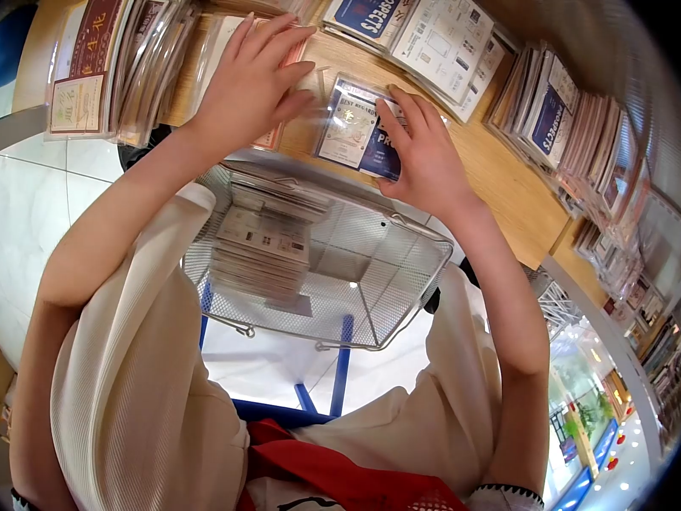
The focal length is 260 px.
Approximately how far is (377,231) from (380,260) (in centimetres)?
6.5

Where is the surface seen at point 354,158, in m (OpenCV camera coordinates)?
(0.017, -0.113, 0.291)

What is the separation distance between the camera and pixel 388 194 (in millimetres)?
288

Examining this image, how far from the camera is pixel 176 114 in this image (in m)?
0.237

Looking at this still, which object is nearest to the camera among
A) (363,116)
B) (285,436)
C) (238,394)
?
(363,116)

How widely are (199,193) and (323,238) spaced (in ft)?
0.884

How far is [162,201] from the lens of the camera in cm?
18.0

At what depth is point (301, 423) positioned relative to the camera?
373mm

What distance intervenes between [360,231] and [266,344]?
15.13 inches

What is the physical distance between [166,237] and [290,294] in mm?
252

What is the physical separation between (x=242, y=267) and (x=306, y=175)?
17.8cm

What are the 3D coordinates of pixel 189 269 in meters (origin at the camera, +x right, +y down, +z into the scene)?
(-0.245, 0.023, 0.376)

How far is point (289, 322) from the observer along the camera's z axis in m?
0.590

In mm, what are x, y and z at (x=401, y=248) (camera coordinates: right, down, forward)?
(125, -14, 523)

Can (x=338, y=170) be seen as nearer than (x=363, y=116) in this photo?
No

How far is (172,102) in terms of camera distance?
225 millimetres

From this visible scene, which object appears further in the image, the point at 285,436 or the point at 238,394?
the point at 238,394

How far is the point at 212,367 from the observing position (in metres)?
0.663

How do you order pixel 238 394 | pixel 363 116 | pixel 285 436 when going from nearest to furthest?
pixel 363 116
pixel 285 436
pixel 238 394

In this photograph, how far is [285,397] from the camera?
79.8 cm

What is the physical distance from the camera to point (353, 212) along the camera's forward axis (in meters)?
0.471

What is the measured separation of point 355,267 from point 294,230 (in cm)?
15.8
